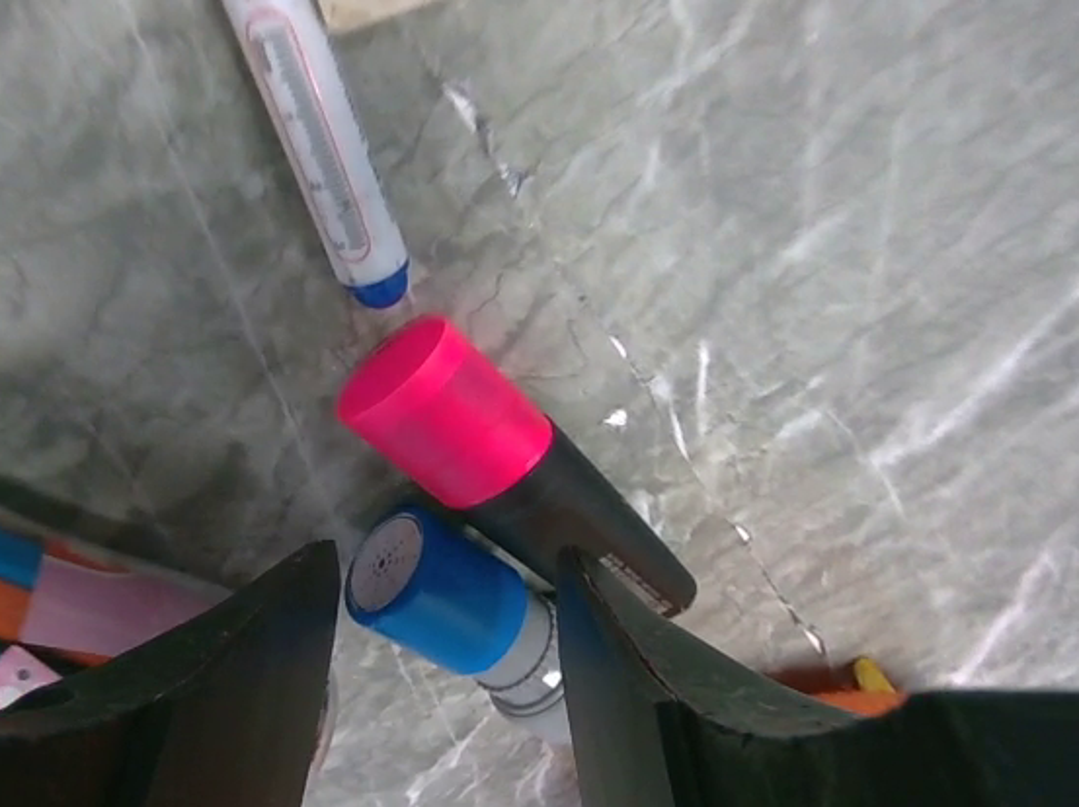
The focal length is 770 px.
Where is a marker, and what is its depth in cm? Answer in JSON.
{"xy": [283, 39], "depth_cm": 9.5}
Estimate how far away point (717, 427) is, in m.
0.166
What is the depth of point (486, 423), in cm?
13.6
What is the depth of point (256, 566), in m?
0.175
